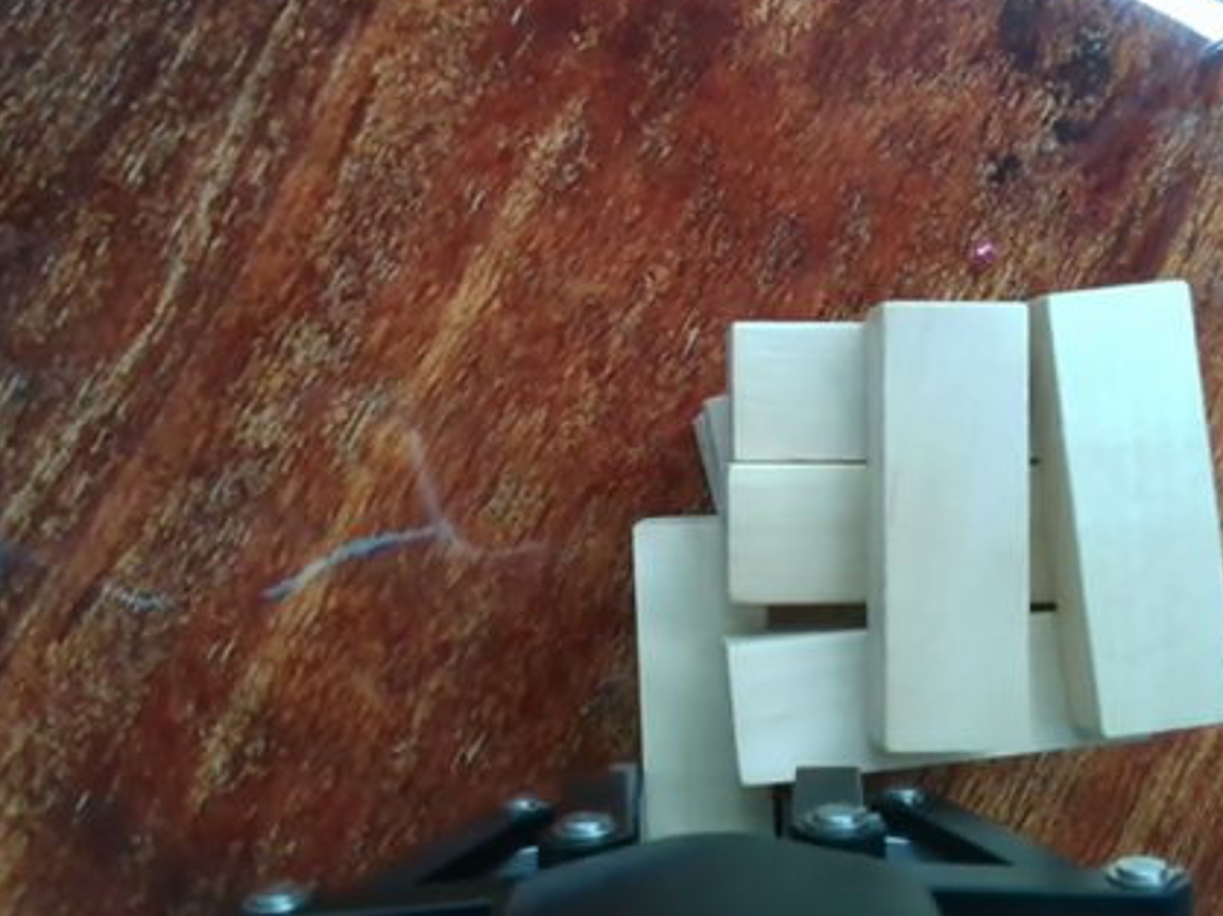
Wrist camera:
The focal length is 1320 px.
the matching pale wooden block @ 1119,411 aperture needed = 2.9 centimetres
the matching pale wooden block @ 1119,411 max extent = 7.4 centimetres
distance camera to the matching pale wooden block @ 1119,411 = 22.5 centimetres
